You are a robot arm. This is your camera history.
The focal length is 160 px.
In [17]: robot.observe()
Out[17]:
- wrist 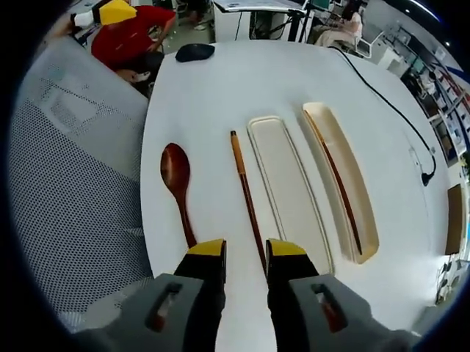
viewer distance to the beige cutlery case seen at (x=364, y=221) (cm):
15
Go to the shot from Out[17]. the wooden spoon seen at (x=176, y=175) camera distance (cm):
17
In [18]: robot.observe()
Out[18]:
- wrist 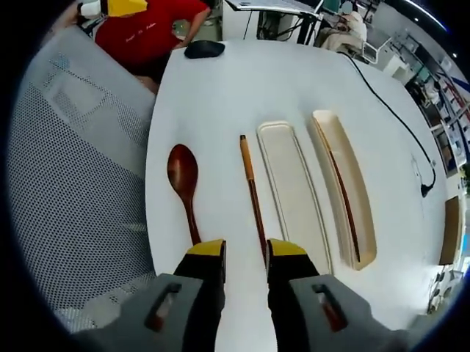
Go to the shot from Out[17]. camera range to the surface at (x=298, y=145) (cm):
21
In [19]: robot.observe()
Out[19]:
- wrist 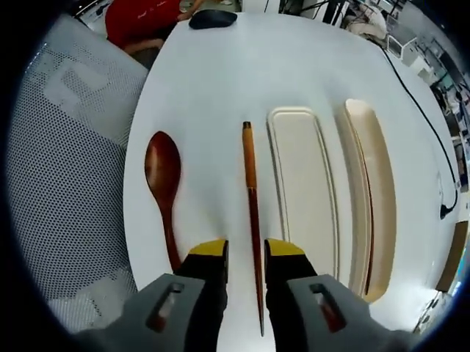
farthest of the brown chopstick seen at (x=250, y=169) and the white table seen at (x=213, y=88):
white table
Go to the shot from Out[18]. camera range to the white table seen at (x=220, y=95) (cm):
24
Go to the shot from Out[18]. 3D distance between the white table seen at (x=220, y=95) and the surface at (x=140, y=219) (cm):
23
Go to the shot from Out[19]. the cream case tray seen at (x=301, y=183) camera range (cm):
13
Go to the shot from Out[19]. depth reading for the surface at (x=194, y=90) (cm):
16
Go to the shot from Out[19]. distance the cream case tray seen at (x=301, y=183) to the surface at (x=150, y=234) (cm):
15
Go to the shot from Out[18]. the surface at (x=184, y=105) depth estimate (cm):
23
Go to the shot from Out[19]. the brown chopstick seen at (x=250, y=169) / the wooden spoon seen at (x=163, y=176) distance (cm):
8
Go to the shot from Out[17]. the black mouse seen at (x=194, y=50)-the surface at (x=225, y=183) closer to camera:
surface at (x=225, y=183)
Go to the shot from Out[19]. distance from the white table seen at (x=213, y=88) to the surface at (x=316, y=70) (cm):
15
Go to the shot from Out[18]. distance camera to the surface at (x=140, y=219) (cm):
18
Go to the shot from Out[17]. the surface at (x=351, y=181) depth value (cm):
18
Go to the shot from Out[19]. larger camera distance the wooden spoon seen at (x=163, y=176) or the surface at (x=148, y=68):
surface at (x=148, y=68)
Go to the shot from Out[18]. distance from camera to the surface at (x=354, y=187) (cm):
18
